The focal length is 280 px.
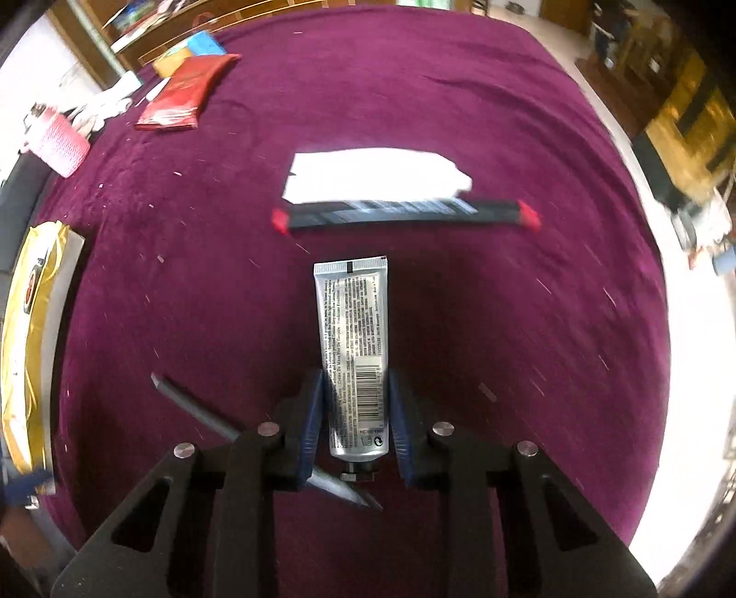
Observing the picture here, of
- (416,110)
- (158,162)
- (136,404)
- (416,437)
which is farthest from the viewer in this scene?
(158,162)

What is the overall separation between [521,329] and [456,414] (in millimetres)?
55

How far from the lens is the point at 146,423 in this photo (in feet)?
0.457

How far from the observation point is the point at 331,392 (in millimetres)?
114

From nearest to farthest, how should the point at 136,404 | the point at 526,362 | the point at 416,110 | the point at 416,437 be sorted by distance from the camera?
the point at 416,437 → the point at 526,362 → the point at 136,404 → the point at 416,110

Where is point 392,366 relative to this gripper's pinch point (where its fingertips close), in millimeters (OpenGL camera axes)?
(17, 6, -3)

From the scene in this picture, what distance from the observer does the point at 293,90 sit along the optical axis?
208 mm

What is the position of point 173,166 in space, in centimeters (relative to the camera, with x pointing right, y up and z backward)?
(-16.8, 12.7, -20.2)

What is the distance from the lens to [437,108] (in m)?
0.179

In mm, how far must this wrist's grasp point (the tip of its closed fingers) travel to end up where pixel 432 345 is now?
40

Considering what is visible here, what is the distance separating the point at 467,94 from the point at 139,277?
309 millimetres

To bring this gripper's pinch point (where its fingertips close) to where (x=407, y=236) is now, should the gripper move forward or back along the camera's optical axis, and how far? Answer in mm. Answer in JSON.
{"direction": "forward", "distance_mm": 21}

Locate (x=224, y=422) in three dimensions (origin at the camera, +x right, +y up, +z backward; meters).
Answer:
(-0.071, -0.065, -0.134)

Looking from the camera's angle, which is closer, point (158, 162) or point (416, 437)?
point (416, 437)

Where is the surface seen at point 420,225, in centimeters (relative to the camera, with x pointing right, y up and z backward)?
(3.7, 4.3, -15.1)

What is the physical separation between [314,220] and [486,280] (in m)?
0.099

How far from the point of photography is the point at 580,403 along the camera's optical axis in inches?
4.33

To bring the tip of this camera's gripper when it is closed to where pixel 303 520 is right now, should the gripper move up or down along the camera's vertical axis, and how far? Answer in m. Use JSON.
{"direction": "down", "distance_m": 0.077}

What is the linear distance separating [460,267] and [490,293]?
0.021 m

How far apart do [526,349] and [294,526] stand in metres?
0.154

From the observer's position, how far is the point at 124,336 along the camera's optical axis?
159 millimetres

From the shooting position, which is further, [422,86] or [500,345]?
[422,86]

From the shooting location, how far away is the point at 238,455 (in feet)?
0.220

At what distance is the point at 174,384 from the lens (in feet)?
0.474

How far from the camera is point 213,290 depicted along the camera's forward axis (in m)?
0.158

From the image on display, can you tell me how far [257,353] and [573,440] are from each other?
18.0 centimetres

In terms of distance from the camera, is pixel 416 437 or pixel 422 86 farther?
pixel 422 86
